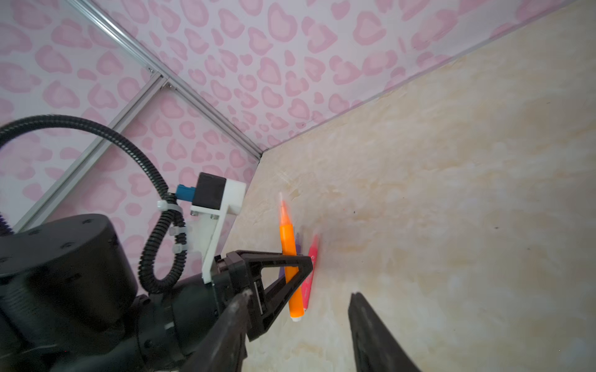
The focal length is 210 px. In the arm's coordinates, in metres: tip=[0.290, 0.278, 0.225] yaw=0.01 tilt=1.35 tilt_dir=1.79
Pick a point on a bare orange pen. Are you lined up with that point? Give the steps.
Bare orange pen: pixel (286, 229)
Where the gripper would land if lowered straight down: (441, 363)
Offset right in the image ≈ -0.068 m
Offset up in the image ≈ 0.103 m
Image right, in the arm's axes = (cos(yaw), sin(yaw)) = (cos(0.01), sin(0.01)) = (1.000, 0.010)
Image up, in the arm's axes = (-sin(yaw), cos(yaw)) = (-0.010, 1.000)
Move = offset right × image right + offset up × image up = -0.068 × (1.000, 0.010) + 0.103 × (-0.010, 1.000) = (-0.069, 0.102) m
Goal = tip + move = (0.290, 0.278) + (-0.069, 0.102) = (0.221, 0.380) m
Distance to move = √((-0.069)² + 0.102²) = 0.123 m
Lined up (within 0.02 m)? 0.123 ≥ 0.02, so no
